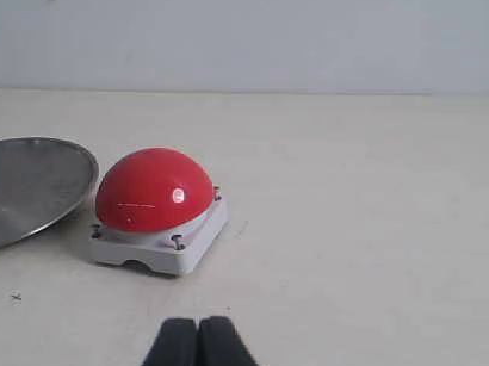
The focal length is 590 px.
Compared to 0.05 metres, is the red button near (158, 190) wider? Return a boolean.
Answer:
true
